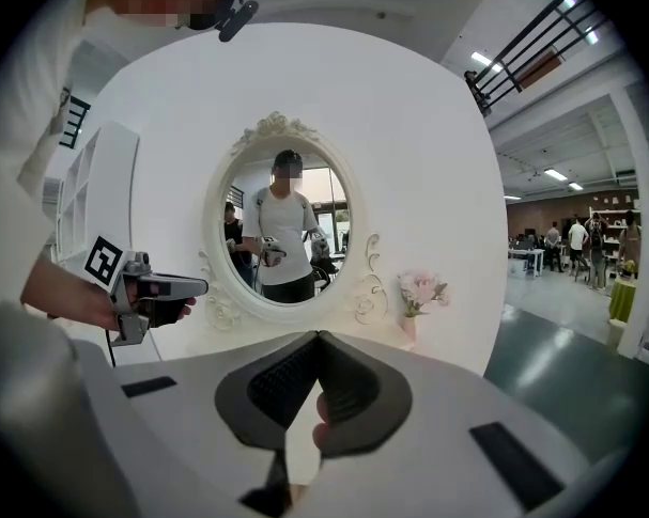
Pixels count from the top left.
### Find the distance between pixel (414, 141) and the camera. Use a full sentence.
Pixel (414, 141) is at a depth of 47 centimetres.

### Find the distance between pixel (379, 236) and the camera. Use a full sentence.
Pixel (379, 236) is at a depth of 49 centimetres.

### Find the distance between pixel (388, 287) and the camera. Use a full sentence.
Pixel (388, 287) is at a depth of 51 centimetres.

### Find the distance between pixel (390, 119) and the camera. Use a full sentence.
Pixel (390, 119) is at a depth of 45 centimetres.

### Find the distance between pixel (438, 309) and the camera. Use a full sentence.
Pixel (438, 309) is at a depth of 53 centimetres.

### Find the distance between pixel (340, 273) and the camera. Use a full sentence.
Pixel (340, 273) is at a depth of 51 centimetres.

